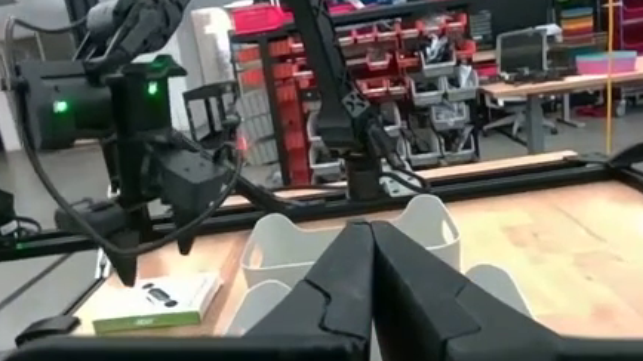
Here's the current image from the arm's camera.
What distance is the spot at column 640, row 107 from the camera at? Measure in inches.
164.6 inches
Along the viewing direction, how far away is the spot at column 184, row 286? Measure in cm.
54.4 centimetres
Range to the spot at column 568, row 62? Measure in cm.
247.9 centimetres
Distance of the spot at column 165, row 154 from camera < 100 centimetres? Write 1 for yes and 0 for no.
1
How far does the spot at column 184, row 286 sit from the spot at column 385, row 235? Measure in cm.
49.2 centimetres
